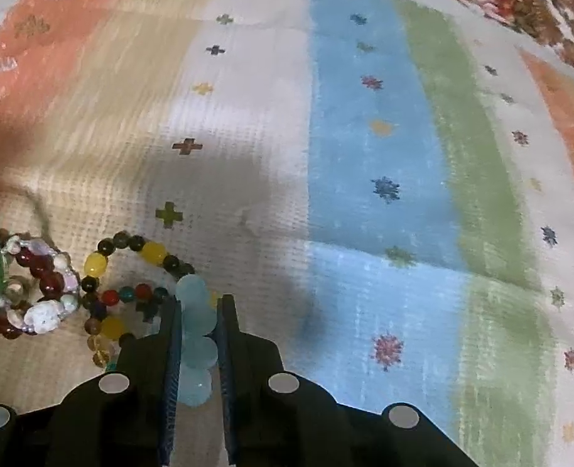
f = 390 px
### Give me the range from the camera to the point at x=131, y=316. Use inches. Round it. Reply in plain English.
The camera is separated from the point at x=131, y=316 by 8 in.

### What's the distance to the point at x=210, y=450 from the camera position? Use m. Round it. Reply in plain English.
The point at x=210, y=450 lies at roughly 0.17 m from the camera.

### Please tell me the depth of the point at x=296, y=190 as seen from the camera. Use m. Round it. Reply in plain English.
The point at x=296, y=190 is at a depth of 0.25 m.

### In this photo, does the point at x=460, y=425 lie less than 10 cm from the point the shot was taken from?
No.

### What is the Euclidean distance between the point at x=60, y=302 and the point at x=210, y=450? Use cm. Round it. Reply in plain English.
Taking depth into account, the point at x=60, y=302 and the point at x=210, y=450 are 11 cm apart.

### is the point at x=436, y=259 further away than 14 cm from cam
Yes.

